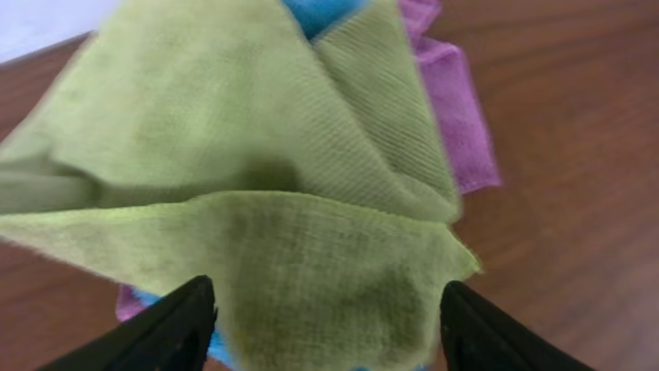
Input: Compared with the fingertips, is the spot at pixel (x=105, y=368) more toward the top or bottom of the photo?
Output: bottom
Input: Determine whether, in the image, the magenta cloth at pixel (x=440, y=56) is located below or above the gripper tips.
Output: above
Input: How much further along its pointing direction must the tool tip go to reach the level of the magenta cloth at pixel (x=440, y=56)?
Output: 129 mm
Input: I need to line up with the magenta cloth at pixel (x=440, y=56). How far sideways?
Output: right by 63 mm
